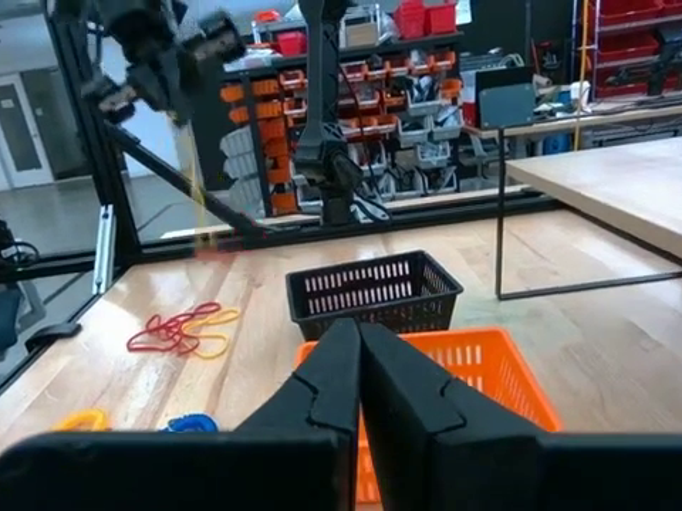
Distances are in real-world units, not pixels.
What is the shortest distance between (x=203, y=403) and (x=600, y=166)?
15.06 inches

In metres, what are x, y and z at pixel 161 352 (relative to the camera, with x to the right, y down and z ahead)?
(-0.194, 0.105, 0.480)

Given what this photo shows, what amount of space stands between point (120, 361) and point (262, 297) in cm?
18.3

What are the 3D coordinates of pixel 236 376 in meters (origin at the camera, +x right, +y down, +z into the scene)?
(-0.098, 0.114, 0.422)

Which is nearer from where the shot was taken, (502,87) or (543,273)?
(543,273)

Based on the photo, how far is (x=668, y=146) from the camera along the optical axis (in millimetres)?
411

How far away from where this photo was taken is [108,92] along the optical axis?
49.0cm

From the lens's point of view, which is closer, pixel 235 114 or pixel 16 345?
pixel 16 345

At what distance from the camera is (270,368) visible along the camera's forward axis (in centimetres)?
43.1

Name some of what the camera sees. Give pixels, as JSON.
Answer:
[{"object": "thin yellow rubber band", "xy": [192, 169]}]

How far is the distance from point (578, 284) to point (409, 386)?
508mm

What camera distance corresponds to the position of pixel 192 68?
19.05 inches

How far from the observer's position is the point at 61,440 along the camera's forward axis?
33 mm

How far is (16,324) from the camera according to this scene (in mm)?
1498

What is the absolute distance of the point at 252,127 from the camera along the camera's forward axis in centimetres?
264.0

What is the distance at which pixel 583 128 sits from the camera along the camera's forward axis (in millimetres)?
2174

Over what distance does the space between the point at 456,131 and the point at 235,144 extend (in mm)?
1307

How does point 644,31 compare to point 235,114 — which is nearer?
point 235,114
